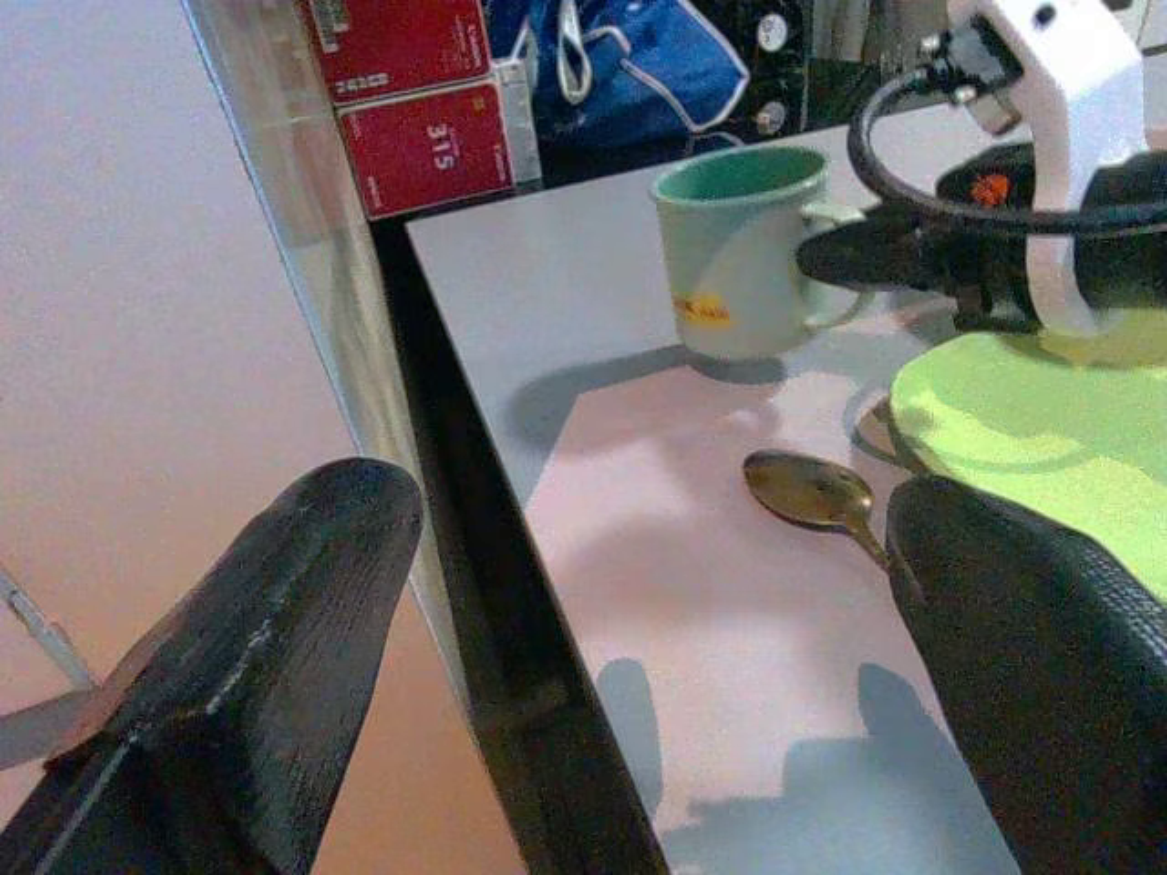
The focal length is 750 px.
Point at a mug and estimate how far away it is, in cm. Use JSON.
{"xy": [739, 208], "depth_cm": 30.4}
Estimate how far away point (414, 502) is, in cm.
9.9
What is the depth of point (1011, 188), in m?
0.23
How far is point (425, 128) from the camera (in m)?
0.70
